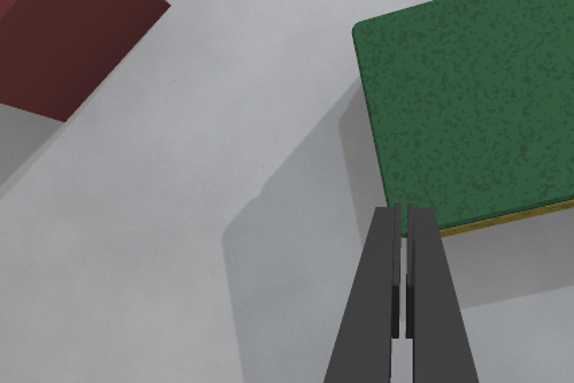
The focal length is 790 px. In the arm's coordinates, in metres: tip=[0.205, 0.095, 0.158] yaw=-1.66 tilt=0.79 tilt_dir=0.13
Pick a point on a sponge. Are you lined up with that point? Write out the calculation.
Sponge: at (557, 88)
Spot straight below the gripper: (476, 248)
Gap right in the picture: about 0.027 m
Gap up in the picture: about 0.044 m
Picture right, in the arm's axes = (cos(yaw), sin(yaw)) = (cos(-1.66), sin(-1.66)) = (-0.089, -0.996)
Picture up, in the arm's axes = (-sin(yaw), cos(yaw)) = (0.996, -0.089)
Move = gap right * picture right + gap up * picture up = 0.027 * (-0.089, -0.996) + 0.044 * (0.996, -0.089) = (0.041, -0.031) m
Goal = tip + move = (0.205, 0.095) + (0.041, -0.031) = (0.246, 0.064) m
Distance to move = sqrt(0.041^2 + (-0.031)^2) = 0.051 m
Lined up (within 0.02 m)? 0.051 >= 0.02, so no
